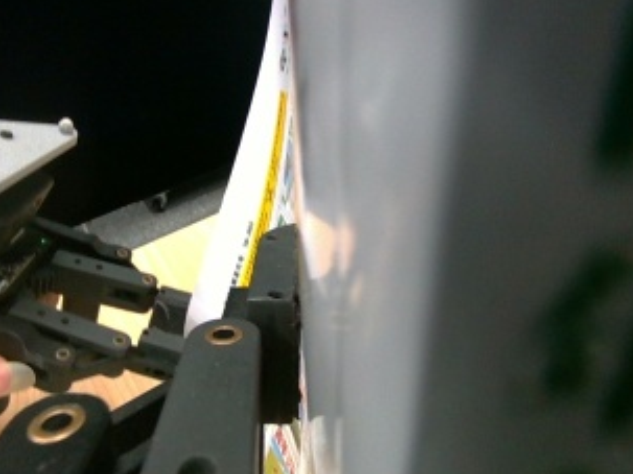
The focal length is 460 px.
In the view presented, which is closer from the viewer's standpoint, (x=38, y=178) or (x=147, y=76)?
(x=38, y=178)

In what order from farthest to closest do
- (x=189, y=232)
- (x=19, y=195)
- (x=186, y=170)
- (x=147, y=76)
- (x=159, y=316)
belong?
(x=186, y=170)
(x=147, y=76)
(x=189, y=232)
(x=159, y=316)
(x=19, y=195)

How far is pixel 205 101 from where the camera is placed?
1.335 meters

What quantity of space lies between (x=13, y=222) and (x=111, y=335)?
0.060m

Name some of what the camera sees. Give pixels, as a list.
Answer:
- magazine (487, 243)

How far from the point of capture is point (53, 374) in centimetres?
17.6

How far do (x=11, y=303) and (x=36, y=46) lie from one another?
1.070 metres

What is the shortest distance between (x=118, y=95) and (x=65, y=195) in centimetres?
31.1

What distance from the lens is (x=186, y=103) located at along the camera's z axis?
4.268ft

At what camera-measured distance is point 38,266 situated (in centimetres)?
20.2

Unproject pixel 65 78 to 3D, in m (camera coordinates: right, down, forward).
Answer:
(-0.606, -0.384, 1.068)

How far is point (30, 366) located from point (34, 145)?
3.43 inches

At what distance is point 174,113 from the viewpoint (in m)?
1.298

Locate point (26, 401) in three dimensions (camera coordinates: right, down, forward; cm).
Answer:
(-19.3, 11.0, 29.4)

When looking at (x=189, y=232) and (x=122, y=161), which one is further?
(x=122, y=161)

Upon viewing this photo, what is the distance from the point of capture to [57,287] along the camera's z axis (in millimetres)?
214

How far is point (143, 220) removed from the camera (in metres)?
1.502

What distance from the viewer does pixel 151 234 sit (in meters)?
1.430
